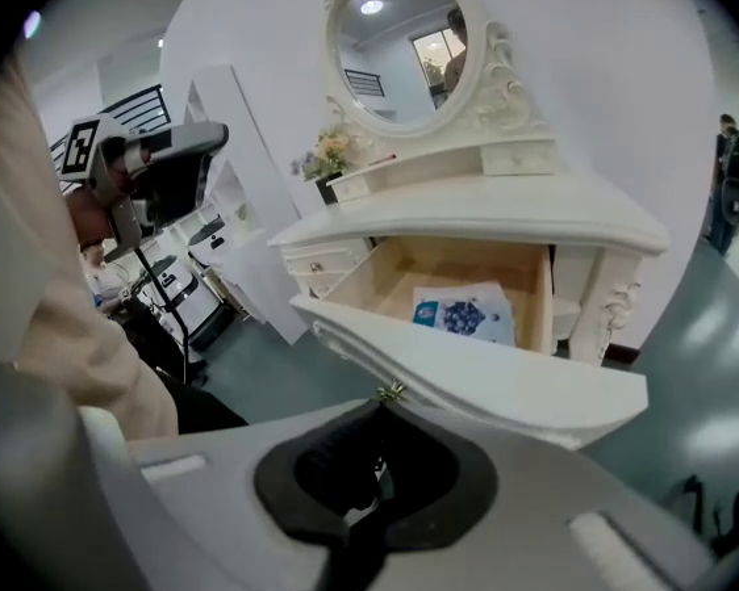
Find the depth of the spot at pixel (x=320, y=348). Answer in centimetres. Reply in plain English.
The camera is separated from the spot at pixel (x=320, y=348) by 125.9 cm.
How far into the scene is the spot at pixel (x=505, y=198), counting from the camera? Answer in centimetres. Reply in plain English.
The z-distance from the camera to the spot at pixel (x=505, y=198) is 27.4 cm.
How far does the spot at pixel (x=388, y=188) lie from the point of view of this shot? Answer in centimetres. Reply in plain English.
Seen from the camera, the spot at pixel (x=388, y=188) lies at a depth of 66.4 cm.
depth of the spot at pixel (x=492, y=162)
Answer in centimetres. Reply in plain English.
From the viewpoint of this photo, the spot at pixel (x=492, y=162) is 38.8 cm away.
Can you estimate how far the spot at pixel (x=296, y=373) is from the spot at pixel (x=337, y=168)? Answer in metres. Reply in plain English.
In the real scene, the spot at pixel (x=337, y=168) and the spot at pixel (x=296, y=373) are separated by 1.153 m, point to point.
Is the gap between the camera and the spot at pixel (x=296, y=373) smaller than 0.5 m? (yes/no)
no
